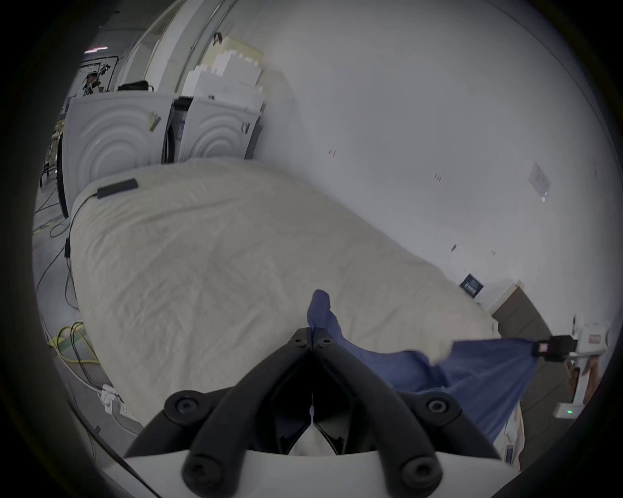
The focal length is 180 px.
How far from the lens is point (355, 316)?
403mm

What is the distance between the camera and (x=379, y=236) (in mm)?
941

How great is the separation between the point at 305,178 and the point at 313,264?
0.891 metres

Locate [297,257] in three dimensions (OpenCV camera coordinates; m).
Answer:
(-0.038, 0.022, 0.484)

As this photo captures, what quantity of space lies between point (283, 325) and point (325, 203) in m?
0.780

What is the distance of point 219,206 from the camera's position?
52.0cm

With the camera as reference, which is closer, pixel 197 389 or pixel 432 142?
pixel 197 389

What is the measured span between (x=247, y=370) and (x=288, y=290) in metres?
0.191

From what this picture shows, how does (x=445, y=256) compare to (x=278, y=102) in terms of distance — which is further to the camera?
(x=278, y=102)

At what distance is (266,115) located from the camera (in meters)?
1.138

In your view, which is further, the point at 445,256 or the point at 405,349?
the point at 445,256

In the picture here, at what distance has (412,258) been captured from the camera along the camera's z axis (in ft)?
2.966

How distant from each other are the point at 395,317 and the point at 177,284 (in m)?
0.523

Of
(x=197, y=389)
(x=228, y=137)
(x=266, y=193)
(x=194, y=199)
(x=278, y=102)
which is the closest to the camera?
(x=197, y=389)

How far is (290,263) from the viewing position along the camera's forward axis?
45.2 cm

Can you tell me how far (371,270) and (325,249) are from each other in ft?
0.563

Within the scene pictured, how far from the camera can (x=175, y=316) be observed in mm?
231

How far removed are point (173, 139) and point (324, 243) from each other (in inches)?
38.47

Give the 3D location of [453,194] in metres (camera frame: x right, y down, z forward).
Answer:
(0.824, -0.324, 0.839)

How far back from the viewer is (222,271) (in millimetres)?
347

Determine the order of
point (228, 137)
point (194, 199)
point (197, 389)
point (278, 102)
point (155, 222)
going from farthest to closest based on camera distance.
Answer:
point (278, 102) → point (228, 137) → point (194, 199) → point (155, 222) → point (197, 389)

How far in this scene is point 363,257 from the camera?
2.124ft

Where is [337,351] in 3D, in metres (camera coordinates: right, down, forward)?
(0.012, 0.050, 0.081)
